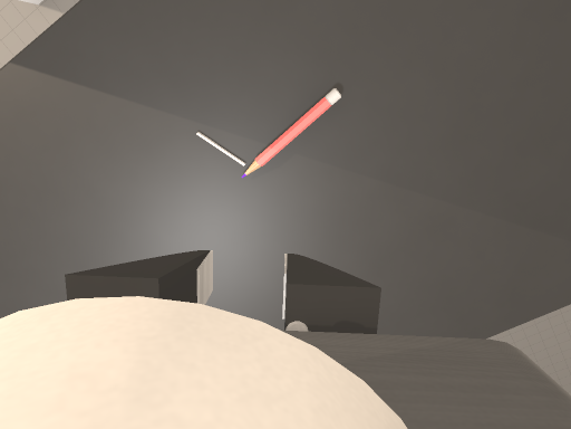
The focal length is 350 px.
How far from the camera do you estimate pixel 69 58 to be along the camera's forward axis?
290 millimetres

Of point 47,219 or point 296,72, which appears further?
point 47,219

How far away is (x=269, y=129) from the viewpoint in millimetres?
311

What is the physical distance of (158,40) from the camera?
283 millimetres

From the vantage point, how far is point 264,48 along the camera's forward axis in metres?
0.285

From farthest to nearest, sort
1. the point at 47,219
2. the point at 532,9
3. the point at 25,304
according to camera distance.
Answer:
1. the point at 25,304
2. the point at 47,219
3. the point at 532,9

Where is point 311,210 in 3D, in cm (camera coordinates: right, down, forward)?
(2.6, -0.4, 34.2)

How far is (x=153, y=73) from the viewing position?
0.293m

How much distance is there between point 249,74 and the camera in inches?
11.52

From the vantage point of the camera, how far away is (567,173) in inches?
12.73

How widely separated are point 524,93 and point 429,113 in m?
0.080

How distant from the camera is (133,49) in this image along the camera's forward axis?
0.939ft

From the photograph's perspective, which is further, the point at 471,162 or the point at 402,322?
the point at 402,322

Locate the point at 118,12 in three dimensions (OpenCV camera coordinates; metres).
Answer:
(-0.133, -0.160, 0.276)

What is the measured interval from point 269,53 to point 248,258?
0.649 ft

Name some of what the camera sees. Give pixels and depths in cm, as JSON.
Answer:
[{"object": "pencil", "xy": [294, 130], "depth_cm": 30.2}]

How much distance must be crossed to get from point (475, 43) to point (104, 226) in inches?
14.85

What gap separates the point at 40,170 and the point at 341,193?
28.8 centimetres
